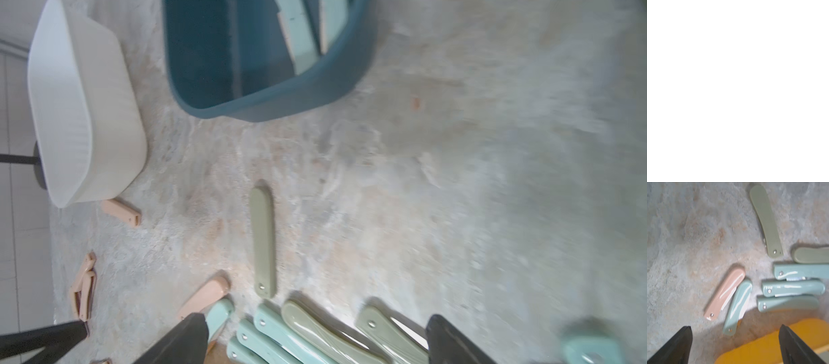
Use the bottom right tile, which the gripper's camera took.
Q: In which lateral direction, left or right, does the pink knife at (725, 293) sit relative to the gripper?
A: Left.
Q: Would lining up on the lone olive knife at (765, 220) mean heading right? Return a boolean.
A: True
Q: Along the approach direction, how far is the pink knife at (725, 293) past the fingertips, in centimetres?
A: Approximately 7.9 centimetres.
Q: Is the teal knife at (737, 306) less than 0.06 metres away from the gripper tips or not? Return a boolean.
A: False
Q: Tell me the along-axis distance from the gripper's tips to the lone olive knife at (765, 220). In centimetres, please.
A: Approximately 11.1 centimetres.
